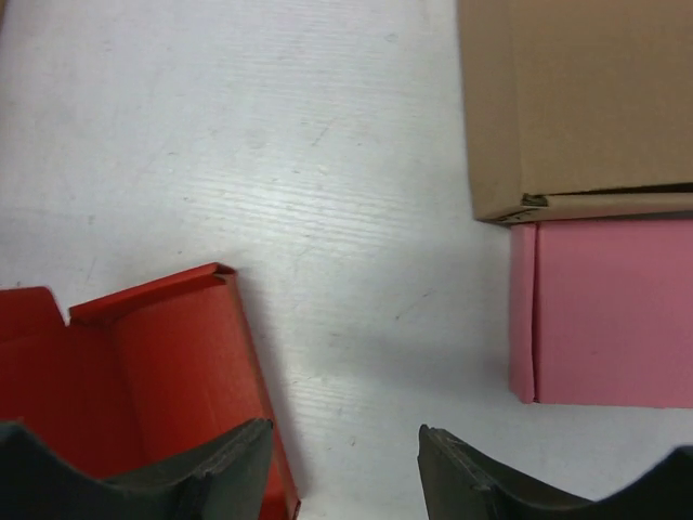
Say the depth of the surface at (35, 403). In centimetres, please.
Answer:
16.1 cm
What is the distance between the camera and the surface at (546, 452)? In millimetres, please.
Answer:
207 mm
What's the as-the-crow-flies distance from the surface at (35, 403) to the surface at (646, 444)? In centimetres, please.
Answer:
26.8 cm
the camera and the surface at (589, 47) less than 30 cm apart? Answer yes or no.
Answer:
yes
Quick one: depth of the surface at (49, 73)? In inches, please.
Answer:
9.0 in
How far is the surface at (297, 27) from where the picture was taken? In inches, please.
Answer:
8.5 in
